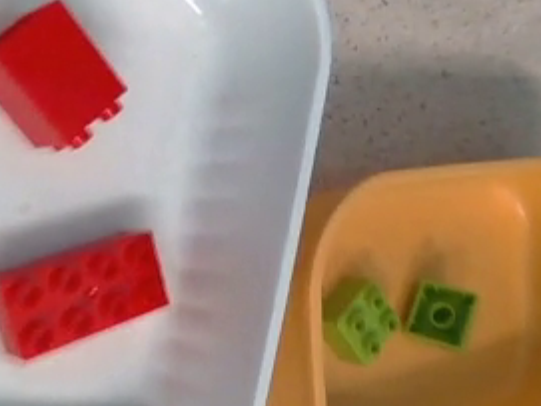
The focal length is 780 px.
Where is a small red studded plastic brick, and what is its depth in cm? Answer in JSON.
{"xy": [40, 69], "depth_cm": 26.4}
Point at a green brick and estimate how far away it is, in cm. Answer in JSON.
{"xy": [360, 319], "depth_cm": 37.7}
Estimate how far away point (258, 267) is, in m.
0.31
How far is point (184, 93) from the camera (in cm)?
33.1
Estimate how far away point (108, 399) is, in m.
0.32
